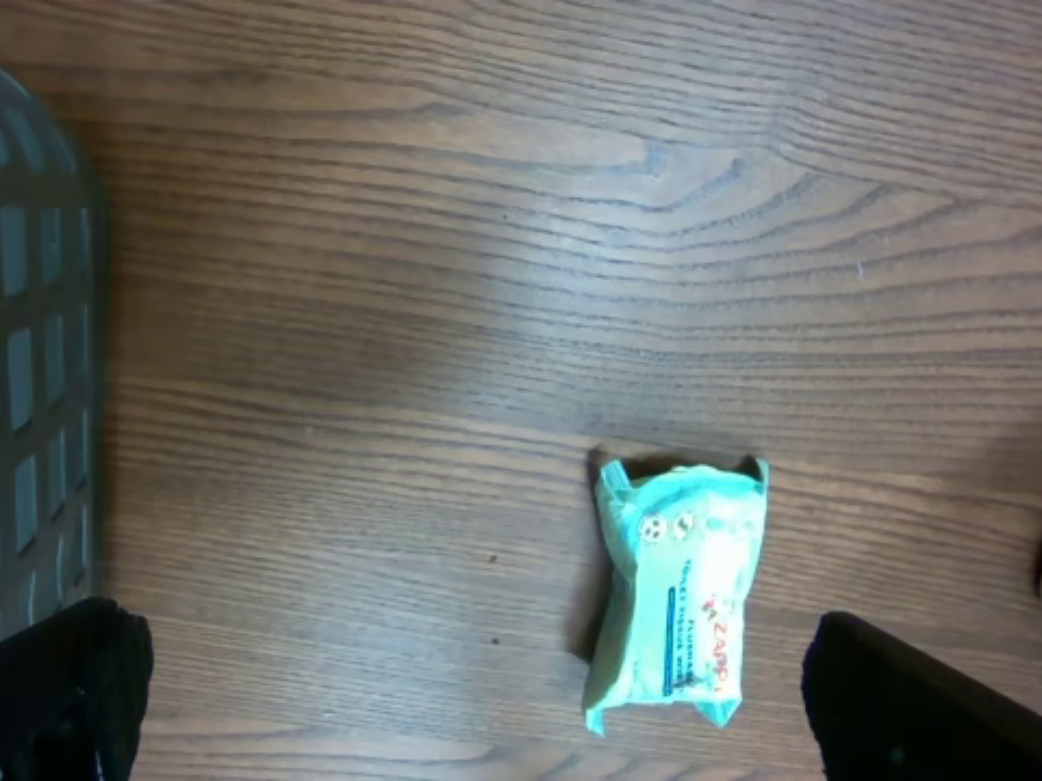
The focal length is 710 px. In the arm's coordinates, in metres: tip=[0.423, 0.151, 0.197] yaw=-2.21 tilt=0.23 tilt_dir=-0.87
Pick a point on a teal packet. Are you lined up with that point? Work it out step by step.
Teal packet: pixel (680, 517)
Spot straight below the gripper: (441, 362)
Offset right in the picture ≈ 0.096 m
Offset up in the picture ≈ -0.059 m
Picture right, in the arm's axes = (cos(yaw), sin(yaw)) = (cos(-2.21), sin(-2.21)) = (-0.597, -0.803)
Picture up, in the arm's axes = (-sin(yaw), cos(yaw)) = (0.803, -0.597)
Move = offset right * picture right + offset up * picture up = 0.096 * (-0.597, -0.803) + (-0.059) * (0.803, -0.597) = (-0.105, -0.042) m
New position = tip + move = (0.423, 0.151) + (-0.105, -0.042) = (0.318, 0.109) m
Distance to move = sqrt((-0.105)^2 + (-0.042)^2) = 0.113 m
Lined up (within 0.02 m)? 0.113 >= 0.02, so no
